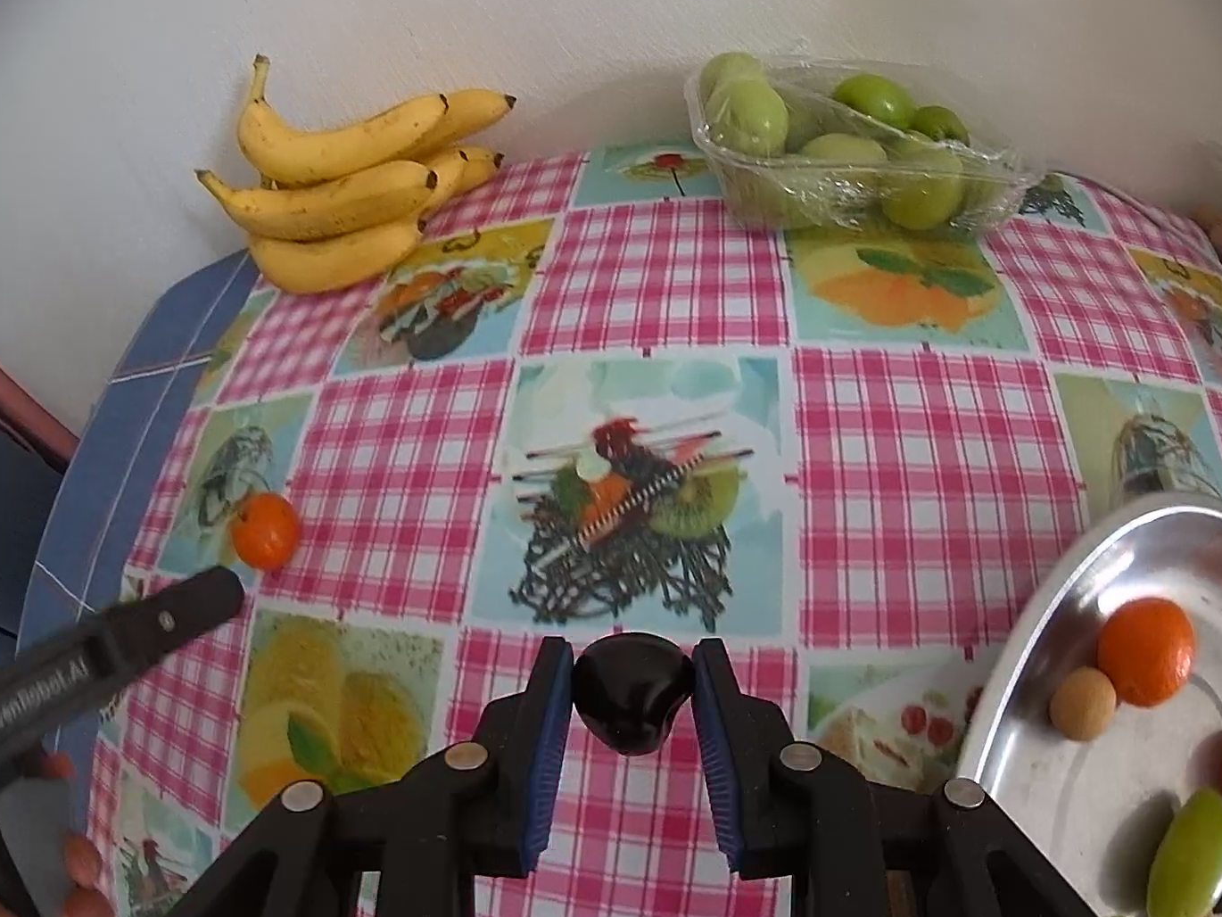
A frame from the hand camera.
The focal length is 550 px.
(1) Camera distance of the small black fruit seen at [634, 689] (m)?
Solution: Approx. 0.107 m.
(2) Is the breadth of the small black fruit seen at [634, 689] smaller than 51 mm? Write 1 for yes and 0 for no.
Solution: 1
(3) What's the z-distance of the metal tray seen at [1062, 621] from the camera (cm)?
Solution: Approx. 13.4 cm.
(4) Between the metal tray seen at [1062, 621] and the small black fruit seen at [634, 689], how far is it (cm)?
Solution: Approx. 14.3 cm.
